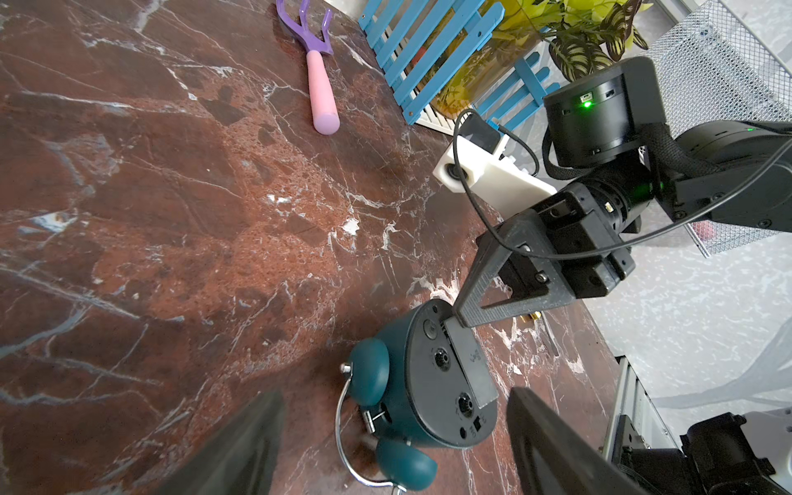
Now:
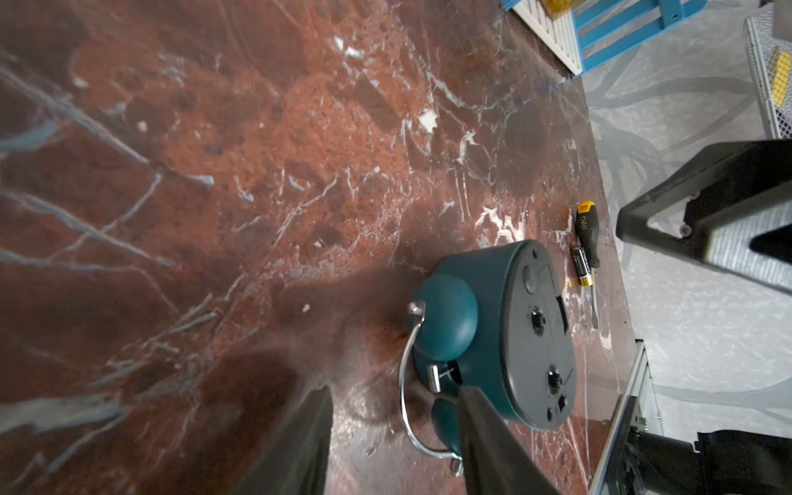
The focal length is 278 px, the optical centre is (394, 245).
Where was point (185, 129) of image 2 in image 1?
[164, 289]
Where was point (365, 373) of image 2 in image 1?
[315, 438]
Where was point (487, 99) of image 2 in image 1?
[404, 193]
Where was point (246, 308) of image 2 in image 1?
[211, 403]
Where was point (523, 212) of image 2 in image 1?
[454, 271]
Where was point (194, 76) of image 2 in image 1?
[169, 254]
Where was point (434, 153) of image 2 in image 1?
[359, 249]
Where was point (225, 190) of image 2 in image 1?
[192, 322]
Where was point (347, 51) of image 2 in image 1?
[278, 201]
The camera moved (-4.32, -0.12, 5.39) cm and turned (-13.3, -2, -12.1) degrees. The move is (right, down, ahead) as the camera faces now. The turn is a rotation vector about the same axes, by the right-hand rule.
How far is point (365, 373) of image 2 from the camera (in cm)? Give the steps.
Match in image 1: (315, 438)
Lens distortion: small, but non-square pixels can throw off triangulation
Depth ≈ 12.7 cm
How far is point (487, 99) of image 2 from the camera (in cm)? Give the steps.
Match in image 1: (404, 193)
Lens distortion: small, but non-square pixels can throw off triangulation
Depth ≈ 25.8 cm
